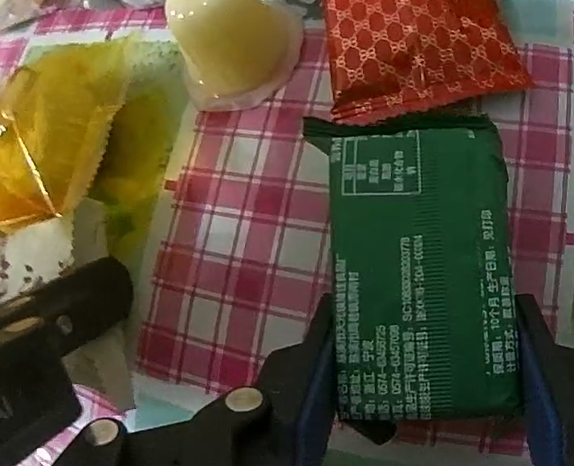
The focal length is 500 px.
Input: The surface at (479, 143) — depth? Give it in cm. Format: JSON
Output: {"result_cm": 10.6}
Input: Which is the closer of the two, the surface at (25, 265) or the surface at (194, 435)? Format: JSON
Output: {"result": "surface at (194, 435)"}
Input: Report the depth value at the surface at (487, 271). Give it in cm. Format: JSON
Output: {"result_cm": 9.8}
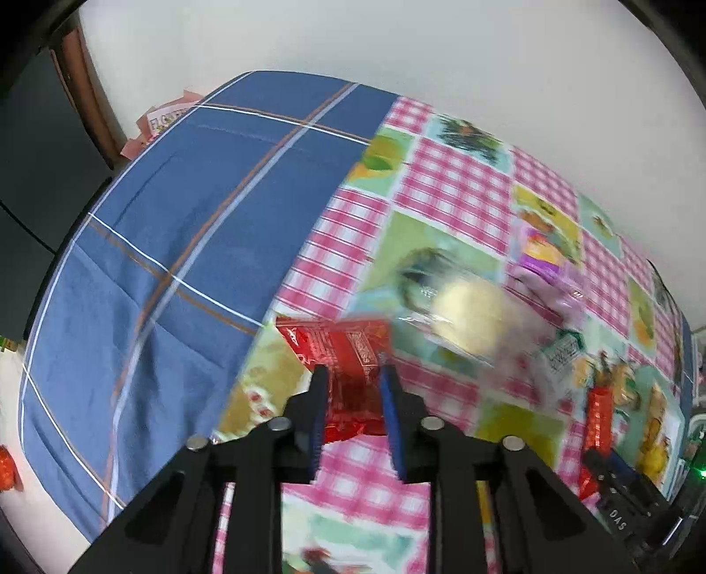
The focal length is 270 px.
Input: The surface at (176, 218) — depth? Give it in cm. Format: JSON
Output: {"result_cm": 20.9}
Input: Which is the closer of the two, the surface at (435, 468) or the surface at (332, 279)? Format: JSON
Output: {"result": "surface at (435, 468)"}
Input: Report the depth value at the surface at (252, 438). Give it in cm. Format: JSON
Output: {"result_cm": 6.9}
